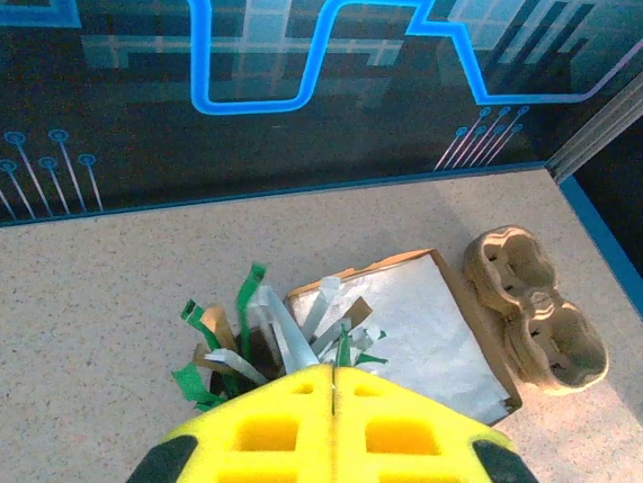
Operator: Verify: the point at 249,456 has smaller depth from the camera than the point at 32,448. Write 1 for yes and 0 for no.
Robot: 1
Operator: Can you estimate how far the point at 563,409 is from the point at 19,140 (mm)? A rough figure will do. Digits only.
Robot: 697
Operator: What is the true 3D distance from the point at 32,197 to the point at 32,448 (mm)? A rough figure will do. Digits only.
Robot: 263
Operator: The point at 19,140 is how far from the camera (mm)? A rough figure will do. Digits only.
Robot: 424
